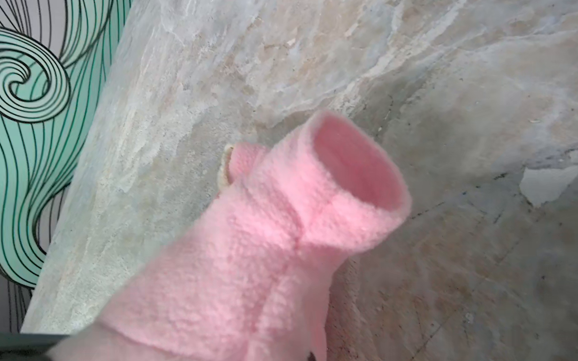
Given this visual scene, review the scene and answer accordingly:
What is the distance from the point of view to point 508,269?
0.126 meters

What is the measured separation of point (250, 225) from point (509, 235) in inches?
4.27

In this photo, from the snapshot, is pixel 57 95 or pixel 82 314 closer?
pixel 82 314

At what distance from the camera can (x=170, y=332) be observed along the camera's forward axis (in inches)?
3.06

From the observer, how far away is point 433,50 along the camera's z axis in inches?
6.81

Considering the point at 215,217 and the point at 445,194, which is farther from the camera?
the point at 445,194

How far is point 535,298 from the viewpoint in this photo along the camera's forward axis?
0.118m

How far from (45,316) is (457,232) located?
19.13 inches

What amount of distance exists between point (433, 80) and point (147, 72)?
367 mm

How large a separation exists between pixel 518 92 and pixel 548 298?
83 mm

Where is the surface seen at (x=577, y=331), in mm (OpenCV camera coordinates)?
(101, 50, 108)

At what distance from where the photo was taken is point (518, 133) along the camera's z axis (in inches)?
5.39

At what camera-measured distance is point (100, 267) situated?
1.140 feet

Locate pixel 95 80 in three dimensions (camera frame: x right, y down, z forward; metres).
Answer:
(-0.328, -0.158, 0.547)

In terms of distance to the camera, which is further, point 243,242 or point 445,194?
point 445,194

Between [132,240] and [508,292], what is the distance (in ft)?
1.030

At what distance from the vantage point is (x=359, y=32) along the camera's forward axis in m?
0.210

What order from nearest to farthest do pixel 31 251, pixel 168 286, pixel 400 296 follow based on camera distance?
pixel 168 286 → pixel 400 296 → pixel 31 251

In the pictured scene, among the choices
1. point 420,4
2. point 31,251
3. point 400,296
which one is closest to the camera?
point 400,296

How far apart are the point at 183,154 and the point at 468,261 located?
0.252 meters

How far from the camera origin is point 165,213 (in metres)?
0.296

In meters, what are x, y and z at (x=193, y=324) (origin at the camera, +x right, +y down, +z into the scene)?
(-0.024, 0.034, 0.079)

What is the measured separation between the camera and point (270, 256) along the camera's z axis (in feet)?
0.288
